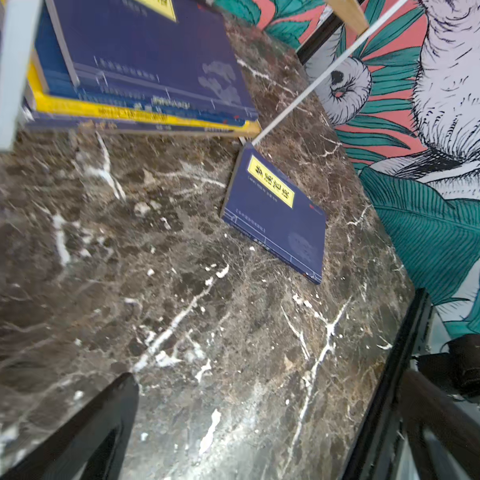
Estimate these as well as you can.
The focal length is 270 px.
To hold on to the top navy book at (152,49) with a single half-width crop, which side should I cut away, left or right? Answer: Right.
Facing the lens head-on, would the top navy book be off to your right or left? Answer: Right.
